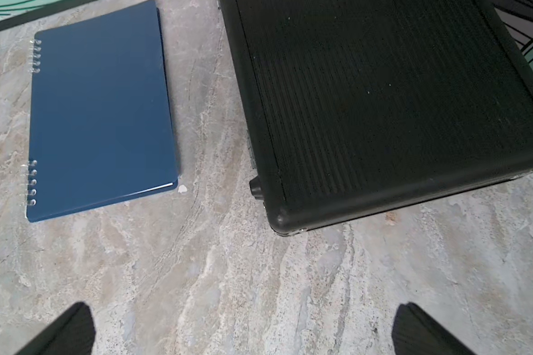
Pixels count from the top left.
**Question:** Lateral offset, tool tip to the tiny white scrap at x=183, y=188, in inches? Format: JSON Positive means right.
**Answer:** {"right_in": -2.1}

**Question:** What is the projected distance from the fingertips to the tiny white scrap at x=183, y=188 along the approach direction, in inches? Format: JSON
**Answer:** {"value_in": 7.2}

